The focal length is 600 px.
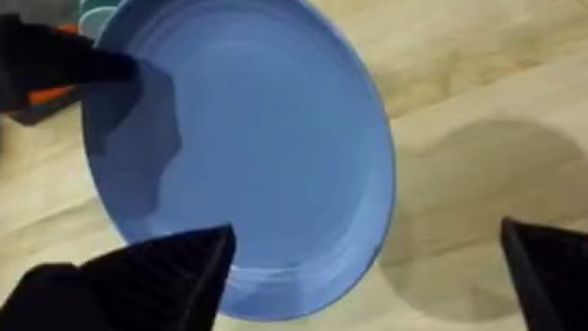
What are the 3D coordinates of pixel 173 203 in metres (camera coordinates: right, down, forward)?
(-0.065, 0.021, 0.335)

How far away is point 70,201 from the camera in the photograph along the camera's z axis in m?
0.82

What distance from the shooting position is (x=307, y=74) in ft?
0.93

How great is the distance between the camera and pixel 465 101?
51.7 centimetres

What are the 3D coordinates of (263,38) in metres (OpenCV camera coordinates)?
(-0.014, -0.060, 0.288)

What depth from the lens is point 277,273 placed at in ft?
1.02

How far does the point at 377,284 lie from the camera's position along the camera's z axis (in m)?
0.52

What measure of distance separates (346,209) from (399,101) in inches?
11.52

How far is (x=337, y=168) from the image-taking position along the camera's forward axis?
0.29m

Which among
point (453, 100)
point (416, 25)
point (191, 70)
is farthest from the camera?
point (416, 25)

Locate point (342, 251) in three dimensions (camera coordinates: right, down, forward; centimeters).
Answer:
(2.4, 4.2, 28.7)

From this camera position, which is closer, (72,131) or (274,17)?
(274,17)

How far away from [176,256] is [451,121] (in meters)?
0.39

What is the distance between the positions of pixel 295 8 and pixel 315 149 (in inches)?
2.64

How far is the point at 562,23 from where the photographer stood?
48.3 cm

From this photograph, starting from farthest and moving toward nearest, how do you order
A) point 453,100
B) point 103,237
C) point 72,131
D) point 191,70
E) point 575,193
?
point 72,131, point 103,237, point 453,100, point 575,193, point 191,70

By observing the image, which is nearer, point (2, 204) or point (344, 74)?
point (344, 74)

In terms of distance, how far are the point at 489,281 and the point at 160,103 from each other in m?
0.29

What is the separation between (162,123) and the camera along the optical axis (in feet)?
1.07

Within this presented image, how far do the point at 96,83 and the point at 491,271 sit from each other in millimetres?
322

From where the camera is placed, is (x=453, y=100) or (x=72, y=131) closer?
(x=453, y=100)

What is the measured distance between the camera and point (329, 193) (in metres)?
0.29

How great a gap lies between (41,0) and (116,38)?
2.90 m
